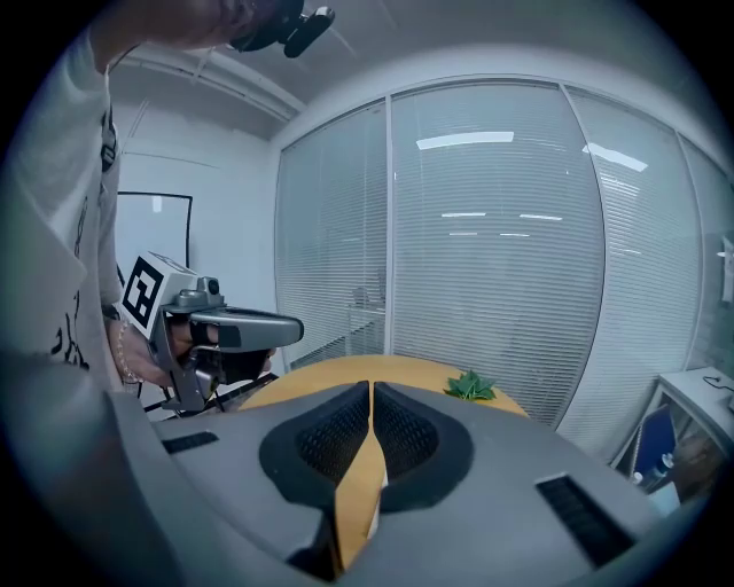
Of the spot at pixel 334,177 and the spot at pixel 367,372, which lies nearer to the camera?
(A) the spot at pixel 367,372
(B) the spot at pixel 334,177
(A) the spot at pixel 367,372

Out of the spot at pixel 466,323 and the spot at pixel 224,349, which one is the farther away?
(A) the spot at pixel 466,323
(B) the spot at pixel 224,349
(A) the spot at pixel 466,323

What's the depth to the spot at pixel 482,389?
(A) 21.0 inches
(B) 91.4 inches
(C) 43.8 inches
(A) 21.0 inches

